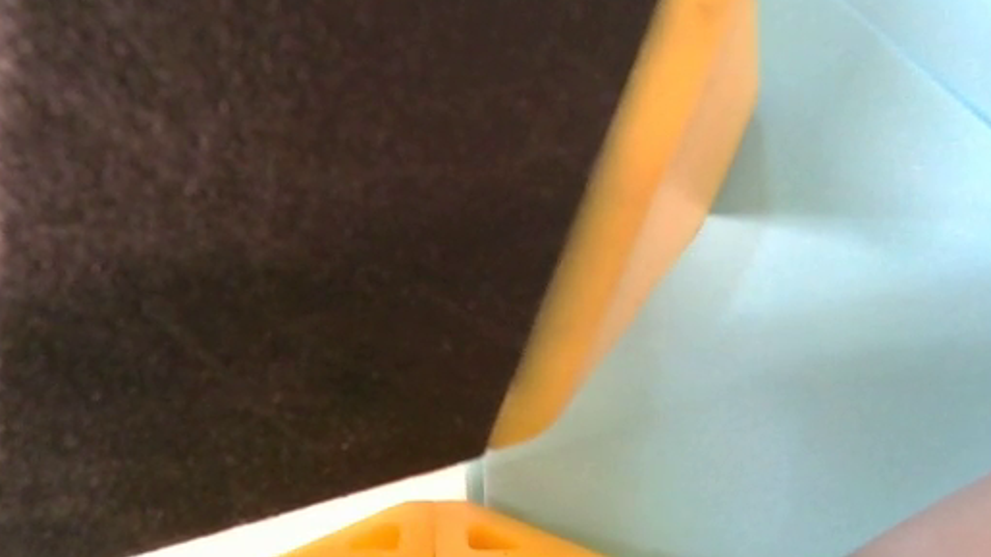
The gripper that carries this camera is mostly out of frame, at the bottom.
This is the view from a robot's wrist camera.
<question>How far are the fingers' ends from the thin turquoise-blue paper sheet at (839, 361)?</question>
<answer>Around 5.0 cm.</answer>
